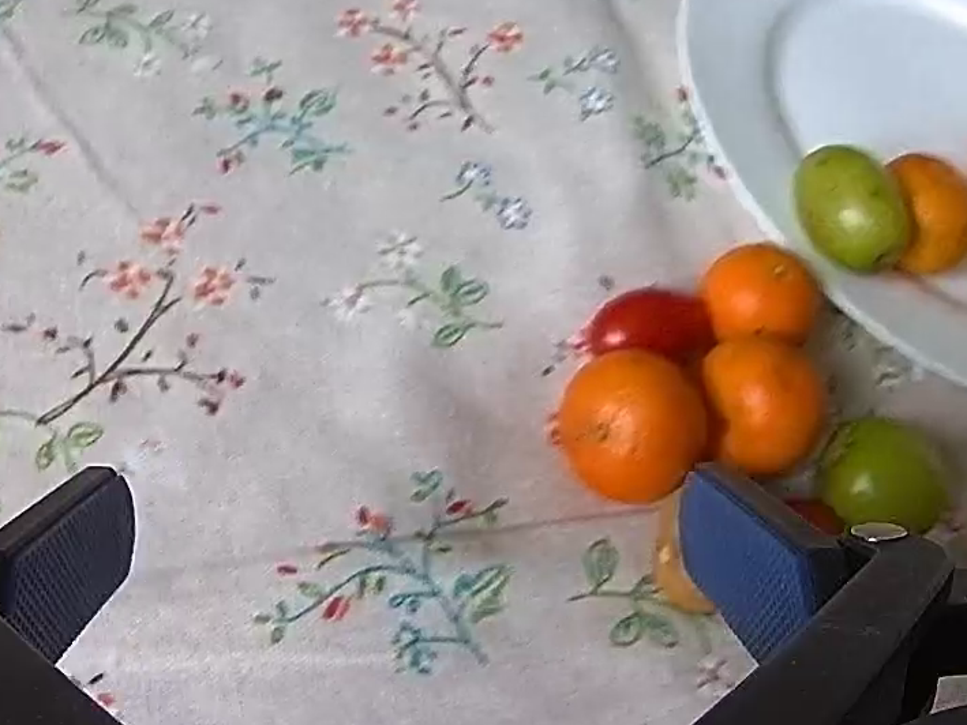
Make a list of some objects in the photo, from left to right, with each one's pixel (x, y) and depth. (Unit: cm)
- orange fruit: [630, 425], 20.6 cm
- brown round fruit: [673, 582], 19.8 cm
- red fruit: [674, 325], 23.0 cm
- orange fruit: [760, 288], 23.4 cm
- orange fruit: [768, 401], 21.1 cm
- green fruit: [847, 205], 23.6 cm
- green fruit: [872, 469], 20.6 cm

